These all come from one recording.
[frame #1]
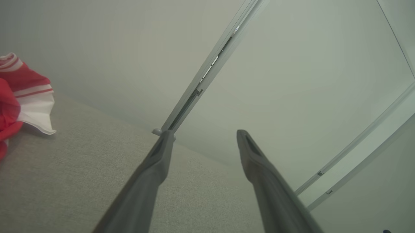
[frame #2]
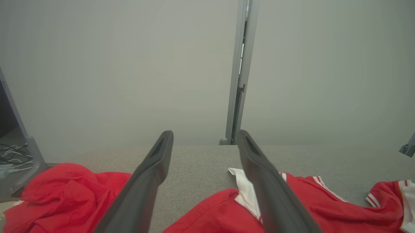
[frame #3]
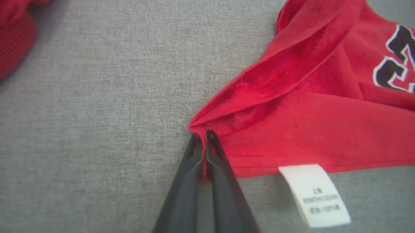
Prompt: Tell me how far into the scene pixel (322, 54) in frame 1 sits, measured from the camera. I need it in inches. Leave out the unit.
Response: 27.8

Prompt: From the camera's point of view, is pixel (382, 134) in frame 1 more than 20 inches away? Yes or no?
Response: yes

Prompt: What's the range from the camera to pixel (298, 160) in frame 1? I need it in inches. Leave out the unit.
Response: 39.4

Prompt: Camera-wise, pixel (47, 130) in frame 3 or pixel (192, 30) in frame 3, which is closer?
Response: pixel (47, 130) in frame 3

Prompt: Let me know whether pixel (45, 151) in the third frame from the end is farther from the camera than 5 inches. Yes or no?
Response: yes

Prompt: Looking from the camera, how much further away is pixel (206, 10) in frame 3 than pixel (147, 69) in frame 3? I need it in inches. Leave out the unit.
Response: 0.9

